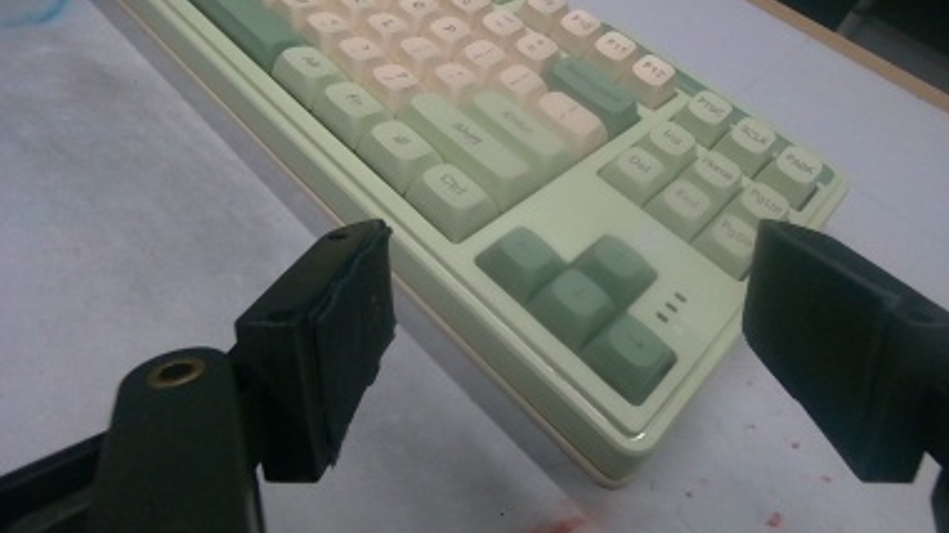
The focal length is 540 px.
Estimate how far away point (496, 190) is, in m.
0.161
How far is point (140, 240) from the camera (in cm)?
15.2
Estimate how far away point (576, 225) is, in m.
0.165
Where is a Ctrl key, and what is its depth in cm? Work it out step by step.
Pixel: (449, 198)
Opposite edges: (423, 174), (478, 228)
Size in pixels = √((478 - 423)² + (228 - 174)²) = 77 px
Physical size ≈ 2.2 cm
Distance = focal length · physical size / size in pixels = 540 · 2.2 / 77 = 15.4 cm
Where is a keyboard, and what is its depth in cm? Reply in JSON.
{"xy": [474, 118], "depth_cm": 18.1}
